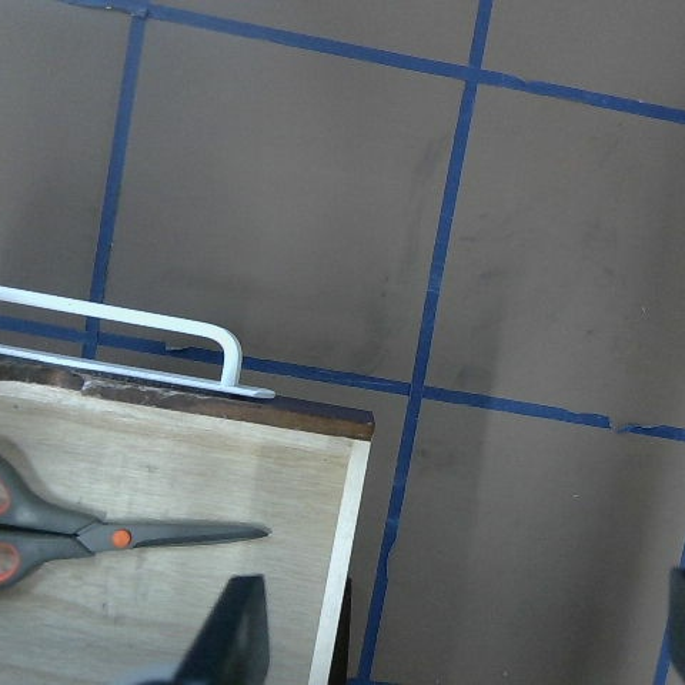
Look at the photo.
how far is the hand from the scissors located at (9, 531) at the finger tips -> The scissors located at (9, 531) is 0.320 metres away.
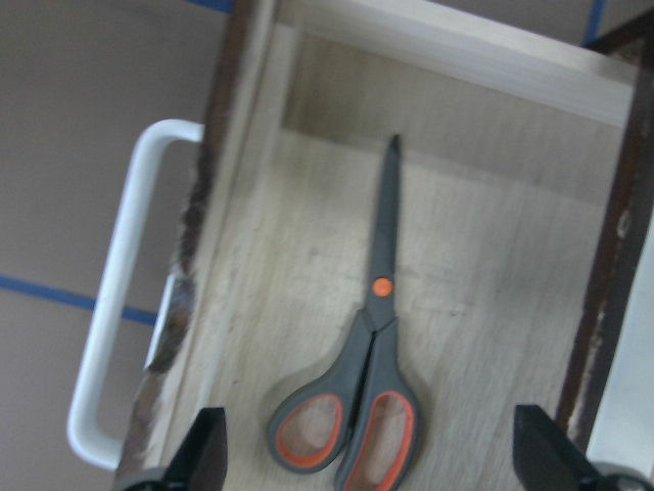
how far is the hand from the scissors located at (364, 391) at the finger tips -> The scissors located at (364, 391) is 0.098 metres away.
